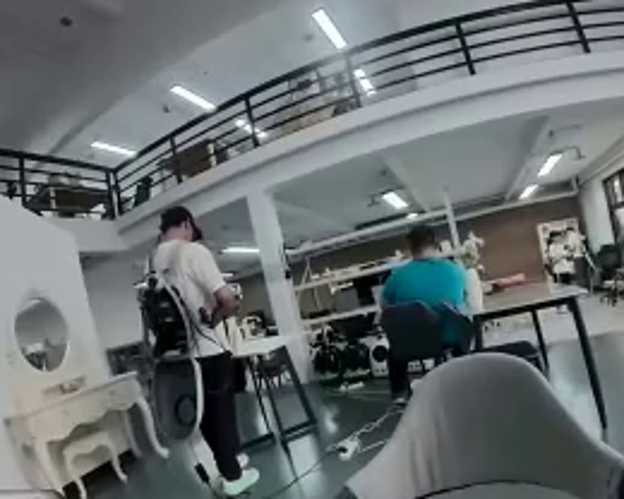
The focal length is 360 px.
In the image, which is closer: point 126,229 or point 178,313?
point 178,313

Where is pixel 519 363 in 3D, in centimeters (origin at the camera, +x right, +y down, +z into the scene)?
(39.4, 20.7, 59.3)

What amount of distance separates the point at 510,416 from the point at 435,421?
153mm

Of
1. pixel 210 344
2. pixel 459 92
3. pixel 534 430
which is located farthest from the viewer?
pixel 459 92

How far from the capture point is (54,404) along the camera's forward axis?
2.137 metres

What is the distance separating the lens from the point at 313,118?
446.4 cm

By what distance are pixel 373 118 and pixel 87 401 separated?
3.535 metres

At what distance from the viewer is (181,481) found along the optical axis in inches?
85.60

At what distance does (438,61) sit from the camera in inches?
150.25

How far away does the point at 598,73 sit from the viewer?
2831 millimetres

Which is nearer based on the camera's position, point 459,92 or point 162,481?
point 162,481

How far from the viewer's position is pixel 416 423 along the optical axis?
648 millimetres

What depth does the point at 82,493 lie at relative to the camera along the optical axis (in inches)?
85.89

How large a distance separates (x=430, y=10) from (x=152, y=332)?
4.404m

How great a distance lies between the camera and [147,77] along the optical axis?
17.415 ft

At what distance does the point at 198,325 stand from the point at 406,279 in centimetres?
131.2

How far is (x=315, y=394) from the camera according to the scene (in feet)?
11.687

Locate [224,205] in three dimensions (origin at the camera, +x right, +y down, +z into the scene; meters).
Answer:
(-1.083, -0.559, 4.660)

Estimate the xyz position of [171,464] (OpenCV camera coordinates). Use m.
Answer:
(-1.178, 1.613, 2.522)

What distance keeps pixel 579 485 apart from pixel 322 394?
3.280m

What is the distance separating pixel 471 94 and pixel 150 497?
14.124 ft

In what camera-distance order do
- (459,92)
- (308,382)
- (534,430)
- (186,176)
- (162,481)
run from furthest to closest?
(186,176) → (308,382) → (459,92) → (162,481) → (534,430)

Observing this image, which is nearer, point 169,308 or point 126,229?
point 169,308
